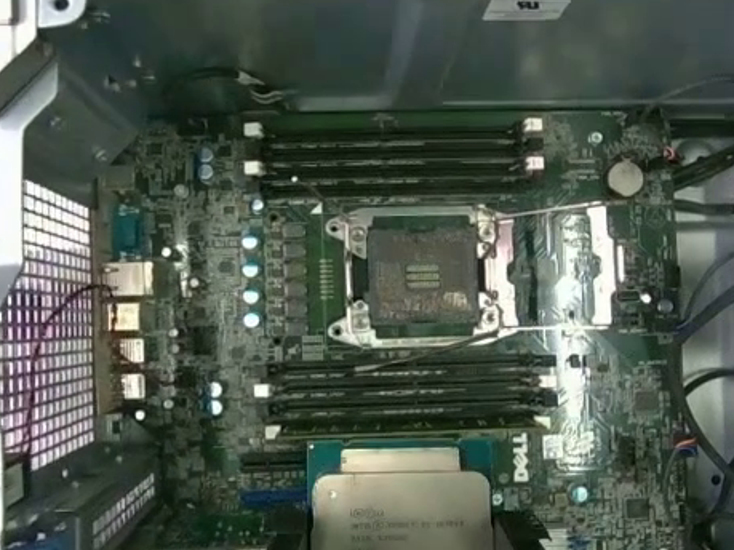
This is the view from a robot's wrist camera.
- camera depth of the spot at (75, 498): 9.5 in
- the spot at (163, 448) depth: 13.1 in
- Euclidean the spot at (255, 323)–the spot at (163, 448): 3.3 in
